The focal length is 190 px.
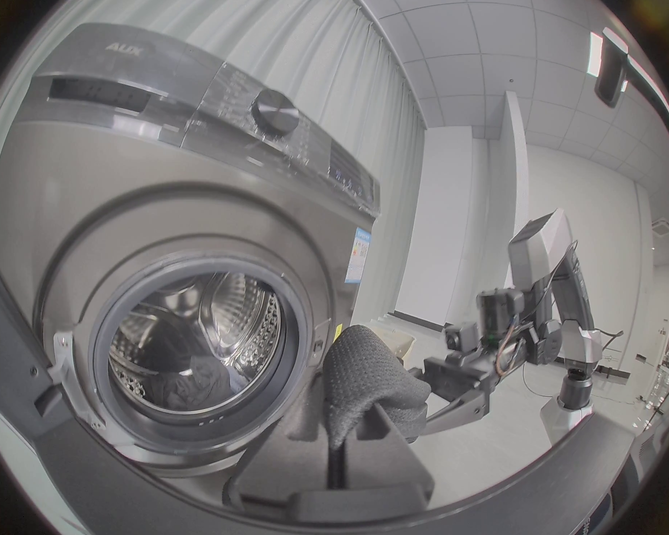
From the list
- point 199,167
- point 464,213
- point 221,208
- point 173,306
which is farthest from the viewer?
point 464,213

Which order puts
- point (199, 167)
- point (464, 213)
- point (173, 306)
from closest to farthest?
point (199, 167) → point (173, 306) → point (464, 213)

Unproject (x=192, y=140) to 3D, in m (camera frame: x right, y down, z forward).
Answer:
(-0.131, -0.119, 0.127)

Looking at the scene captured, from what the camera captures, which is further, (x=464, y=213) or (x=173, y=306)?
(x=464, y=213)

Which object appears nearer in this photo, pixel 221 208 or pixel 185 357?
pixel 221 208

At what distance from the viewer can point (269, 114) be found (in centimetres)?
16.1

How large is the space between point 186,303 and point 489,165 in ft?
11.501

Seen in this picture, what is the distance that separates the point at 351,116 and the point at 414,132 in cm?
157.7

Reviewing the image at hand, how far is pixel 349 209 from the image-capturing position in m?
0.331

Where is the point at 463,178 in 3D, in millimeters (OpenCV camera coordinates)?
(1795, -1246, 2168)

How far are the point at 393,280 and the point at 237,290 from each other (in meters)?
2.051

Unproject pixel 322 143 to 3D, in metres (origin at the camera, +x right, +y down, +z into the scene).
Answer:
(-0.018, -0.186, 0.250)

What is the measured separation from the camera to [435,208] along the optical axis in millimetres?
2349

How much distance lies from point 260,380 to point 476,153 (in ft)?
11.484

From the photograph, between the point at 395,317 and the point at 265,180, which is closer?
the point at 265,180

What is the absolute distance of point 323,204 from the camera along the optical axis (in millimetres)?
280

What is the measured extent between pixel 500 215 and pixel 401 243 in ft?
4.949

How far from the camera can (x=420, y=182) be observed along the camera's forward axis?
2.466m

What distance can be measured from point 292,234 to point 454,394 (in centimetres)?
28.8

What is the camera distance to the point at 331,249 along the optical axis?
0.319 meters

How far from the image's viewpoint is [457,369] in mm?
170

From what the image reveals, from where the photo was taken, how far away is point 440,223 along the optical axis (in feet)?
7.599

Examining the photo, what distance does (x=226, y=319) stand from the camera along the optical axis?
48.7cm
